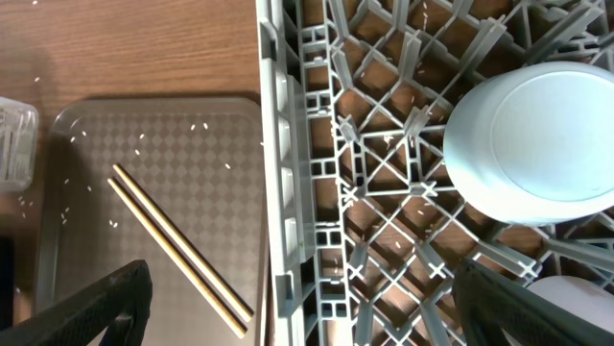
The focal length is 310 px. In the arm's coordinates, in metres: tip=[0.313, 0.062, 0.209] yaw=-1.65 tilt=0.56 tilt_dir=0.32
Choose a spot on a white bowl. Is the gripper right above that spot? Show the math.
White bowl: at (533, 144)
Spot straight below the gripper: (357, 226)
Gap right in the picture ≈ 0.116 m
Gap up in the picture ≈ 0.060 m
Picture right, in the arm's axes = (cos(yaw), sin(yaw)) = (cos(-1.65), sin(-1.65)) = (-0.079, -0.997)
Picture up, in the arm's axes = (-sin(yaw), cos(yaw)) = (0.997, -0.079)
Move = gap right * picture right + gap up * picture up = 0.116 * (-0.079, -0.997) + 0.060 * (0.997, -0.079) = (0.051, -0.120) m
Target = tip + move = (0.313, 0.062) + (0.051, -0.120) = (0.364, -0.058) m
Distance to move = sqrt(0.051^2 + (-0.120)^2) = 0.130 m
Lined up (within 0.02 m)? 0.130 >= 0.02, so no
